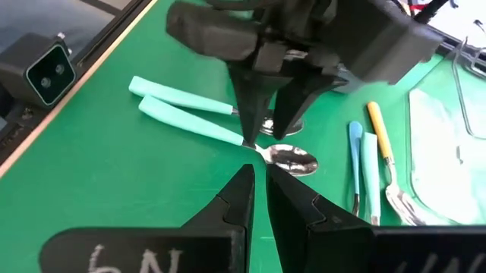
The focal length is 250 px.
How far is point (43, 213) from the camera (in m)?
0.18
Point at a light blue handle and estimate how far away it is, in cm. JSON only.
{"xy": [168, 114], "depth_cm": 24.5}
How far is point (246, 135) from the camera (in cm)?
21.1
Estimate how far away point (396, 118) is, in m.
0.38
